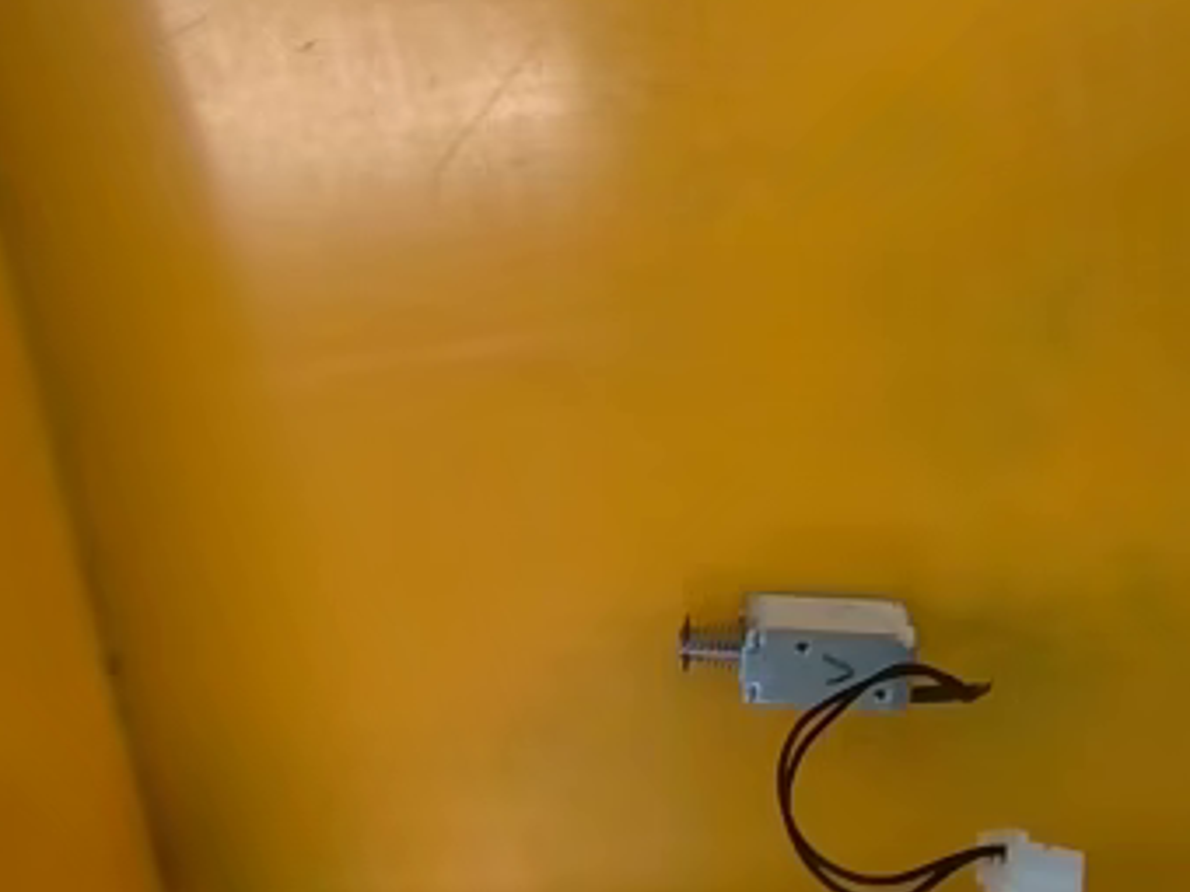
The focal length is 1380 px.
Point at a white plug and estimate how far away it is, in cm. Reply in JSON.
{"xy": [1023, 865], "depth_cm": 18.4}
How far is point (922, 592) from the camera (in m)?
0.18
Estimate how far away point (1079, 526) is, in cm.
17.2
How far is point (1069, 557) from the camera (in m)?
0.17
